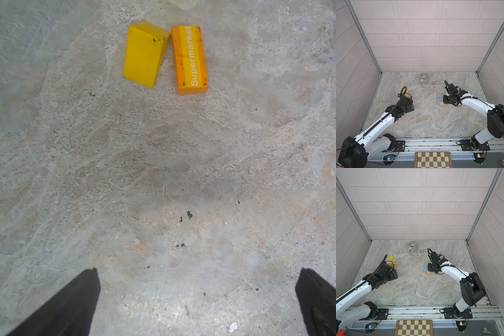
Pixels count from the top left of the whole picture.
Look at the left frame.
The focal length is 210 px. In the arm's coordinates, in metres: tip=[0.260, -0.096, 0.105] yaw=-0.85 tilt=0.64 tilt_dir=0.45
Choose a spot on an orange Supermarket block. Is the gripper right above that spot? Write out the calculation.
Orange Supermarket block: at (189, 59)
Going straight down, the gripper lands at: (175, 235)
Error right in the picture ≈ 0.009 m
Error up in the picture ≈ 0.150 m
Picture right, in the arm's axes = (cos(yaw), sin(yaw)) = (cos(-0.85), sin(-0.85)) = (0.660, -0.751)
Picture up, in the arm's axes = (-sin(yaw), cos(yaw)) = (0.751, 0.660)
Move = error right * picture right + error up * picture up = 0.009 * (0.660, -0.751) + 0.150 * (0.751, 0.660) = (0.119, 0.092) m
Target = tip + move = (0.260, -0.096) + (0.119, 0.092) = (0.379, -0.004) m
Length of the move = sqrt(0.119^2 + 0.092^2) = 0.150 m
Lined up (within 0.02 m)? 0.150 >= 0.02, so no
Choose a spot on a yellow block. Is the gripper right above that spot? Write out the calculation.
Yellow block: at (144, 54)
Going straight down, the gripper lands at: (175, 235)
Error right in the picture ≈ -0.030 m
Error up in the picture ≈ 0.148 m
Picture right, in the arm's axes = (cos(yaw), sin(yaw)) = (cos(-0.85), sin(-0.85)) = (0.660, -0.751)
Picture up, in the arm's axes = (-sin(yaw), cos(yaw)) = (0.751, 0.660)
Move = error right * picture right + error up * picture up = -0.030 * (0.660, -0.751) + 0.148 * (0.751, 0.660) = (0.091, 0.120) m
Target = tip + move = (0.260, -0.096) + (0.091, 0.120) = (0.351, 0.024) m
Length of the move = sqrt(0.091^2 + 0.120^2) = 0.151 m
Lined up (within 0.02 m)? 0.151 >= 0.02, so no
